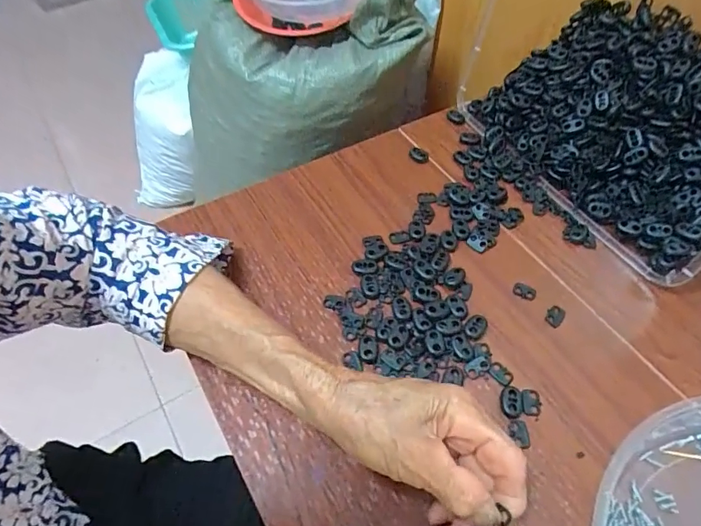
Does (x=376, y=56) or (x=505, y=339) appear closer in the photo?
(x=505, y=339)

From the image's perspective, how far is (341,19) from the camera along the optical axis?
2.393 feet

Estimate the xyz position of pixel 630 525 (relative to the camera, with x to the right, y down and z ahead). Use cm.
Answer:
(17.2, 16.1, 27.7)

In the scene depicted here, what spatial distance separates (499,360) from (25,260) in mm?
322

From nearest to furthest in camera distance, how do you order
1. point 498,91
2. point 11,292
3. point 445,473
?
point 445,473
point 11,292
point 498,91

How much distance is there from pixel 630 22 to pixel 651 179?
0.215 metres

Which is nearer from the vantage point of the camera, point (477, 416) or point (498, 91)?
point (477, 416)

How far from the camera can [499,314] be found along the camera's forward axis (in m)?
0.374

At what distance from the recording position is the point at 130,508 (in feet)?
1.452

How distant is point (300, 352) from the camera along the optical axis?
0.958 ft

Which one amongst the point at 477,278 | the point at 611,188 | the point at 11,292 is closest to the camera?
the point at 11,292

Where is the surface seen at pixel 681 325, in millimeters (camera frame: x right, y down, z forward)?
(279, 53, 377)

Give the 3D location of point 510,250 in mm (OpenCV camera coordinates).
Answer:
(147, -11, 418)

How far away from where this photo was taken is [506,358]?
35.0 cm

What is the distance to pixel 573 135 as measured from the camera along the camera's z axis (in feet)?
1.542

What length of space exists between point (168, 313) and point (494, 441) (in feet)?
0.725

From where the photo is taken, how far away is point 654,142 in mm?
439

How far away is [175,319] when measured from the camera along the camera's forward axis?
31.7 centimetres

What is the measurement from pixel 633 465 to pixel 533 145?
0.320 meters

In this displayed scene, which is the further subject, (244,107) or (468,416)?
(244,107)

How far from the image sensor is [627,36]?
1.592ft

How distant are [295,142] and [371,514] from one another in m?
0.578

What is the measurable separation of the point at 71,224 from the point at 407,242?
258mm
